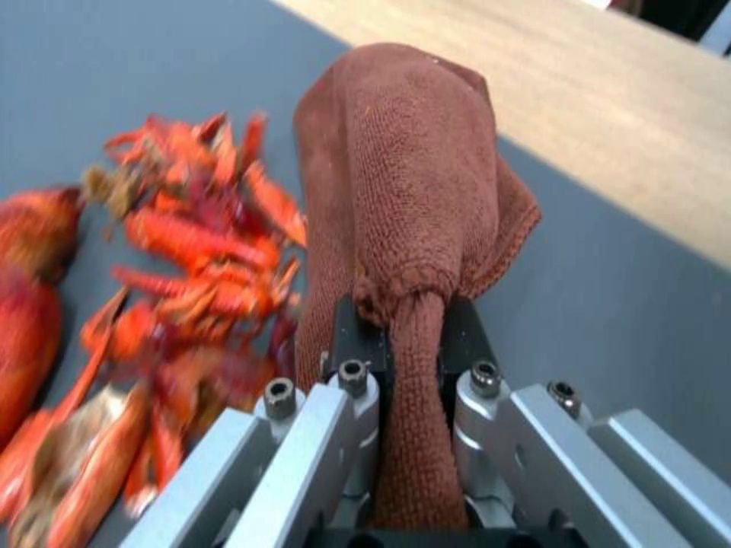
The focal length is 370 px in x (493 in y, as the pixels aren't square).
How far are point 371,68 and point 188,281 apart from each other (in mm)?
103

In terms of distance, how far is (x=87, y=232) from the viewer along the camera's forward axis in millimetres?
174

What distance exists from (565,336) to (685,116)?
0.763 ft

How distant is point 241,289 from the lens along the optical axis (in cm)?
15.0

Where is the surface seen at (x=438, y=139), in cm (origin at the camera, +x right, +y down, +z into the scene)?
(2.5, -3.6, 13.1)

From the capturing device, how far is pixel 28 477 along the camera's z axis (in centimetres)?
11.2

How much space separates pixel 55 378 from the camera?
0.140 metres

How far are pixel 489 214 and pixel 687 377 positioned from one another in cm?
12.5

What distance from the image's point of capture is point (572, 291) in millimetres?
191

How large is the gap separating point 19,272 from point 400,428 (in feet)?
0.482

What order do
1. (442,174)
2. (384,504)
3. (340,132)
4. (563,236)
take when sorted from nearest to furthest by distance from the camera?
(384,504) → (442,174) → (340,132) → (563,236)

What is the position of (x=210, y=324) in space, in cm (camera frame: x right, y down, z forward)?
(-6.1, 1.4, 14.4)

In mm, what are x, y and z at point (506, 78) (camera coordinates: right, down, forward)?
(112, -118, 296)

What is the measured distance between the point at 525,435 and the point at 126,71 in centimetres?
28.9

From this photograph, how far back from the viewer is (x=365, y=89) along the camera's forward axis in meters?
0.153

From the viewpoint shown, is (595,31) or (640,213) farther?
(595,31)

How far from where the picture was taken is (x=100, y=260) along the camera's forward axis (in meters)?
0.168

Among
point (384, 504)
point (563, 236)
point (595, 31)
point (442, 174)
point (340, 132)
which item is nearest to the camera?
point (384, 504)

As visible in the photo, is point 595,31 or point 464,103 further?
point 595,31

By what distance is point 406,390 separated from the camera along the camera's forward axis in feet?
0.307

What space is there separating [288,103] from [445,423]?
0.205 m

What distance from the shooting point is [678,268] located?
0.207m

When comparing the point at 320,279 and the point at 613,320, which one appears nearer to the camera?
the point at 320,279
